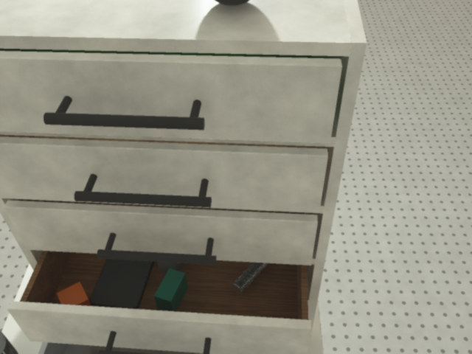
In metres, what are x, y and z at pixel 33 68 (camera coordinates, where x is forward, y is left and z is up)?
(0.424, 0.182, 0.097)

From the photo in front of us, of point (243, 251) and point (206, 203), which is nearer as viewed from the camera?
point (206, 203)

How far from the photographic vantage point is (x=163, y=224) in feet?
1.864

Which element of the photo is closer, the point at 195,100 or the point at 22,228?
the point at 195,100

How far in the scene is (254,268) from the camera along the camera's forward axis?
2.280 feet

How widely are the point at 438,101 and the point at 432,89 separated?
0.107 metres

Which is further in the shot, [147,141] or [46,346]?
[46,346]

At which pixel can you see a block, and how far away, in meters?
[171, 290], 0.652 meters

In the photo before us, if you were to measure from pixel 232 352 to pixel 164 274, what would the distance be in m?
0.165

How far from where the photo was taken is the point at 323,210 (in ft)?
1.787

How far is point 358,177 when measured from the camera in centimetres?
209.2

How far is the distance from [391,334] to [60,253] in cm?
123.1

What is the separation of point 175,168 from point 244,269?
0.915 ft

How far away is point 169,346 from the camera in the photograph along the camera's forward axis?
0.625 meters

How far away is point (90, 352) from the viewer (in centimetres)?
74.0

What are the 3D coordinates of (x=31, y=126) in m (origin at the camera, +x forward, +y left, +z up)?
(0.473, 0.205, 0.051)

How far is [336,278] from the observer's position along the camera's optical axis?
1.728m

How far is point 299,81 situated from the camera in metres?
0.411
